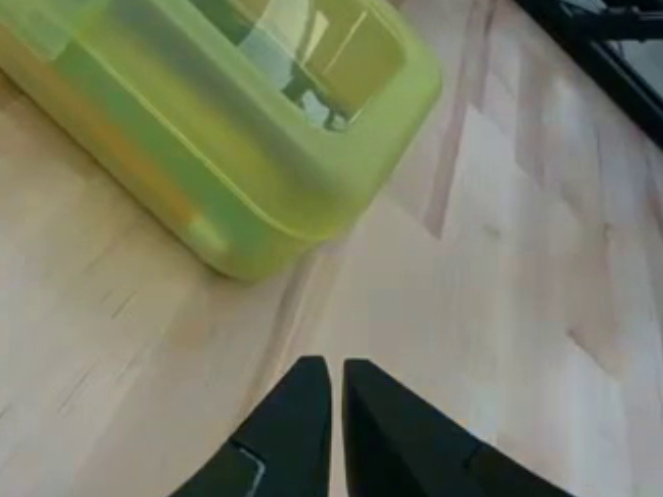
(1) How much distance separates the camera from pixel (x=99, y=307)? Use metres.
Solution: I'd say 0.17 meters.
(2) Estimate the camera's range to pixel (x=29, y=453). Use metres.
Solution: Close to 0.14 meters.
(3) What's the camera's distance to pixel (x=526, y=348)? Use metres.
Solution: About 0.31 meters.
(4) How far does the camera sit from pixel (x=271, y=268)? Use metres.
Solution: The camera is 0.20 meters from pixel (x=271, y=268).
(5) I want to know how far pixel (x=99, y=307) is from pixel (x=39, y=446). Use metres.
Solution: roughly 0.04 meters
(6) Checking: how far is pixel (x=39, y=446) from my camera right now? Use metres.
Solution: Roughly 0.14 meters from the viewpoint.
(7) Q: distance between pixel (x=271, y=268) and pixel (x=400, y=360)? Use metres.
Solution: About 0.07 meters.
(8) distance camera pixel (x=293, y=226)
Use metres.
Solution: It's roughly 0.18 meters from the lens.
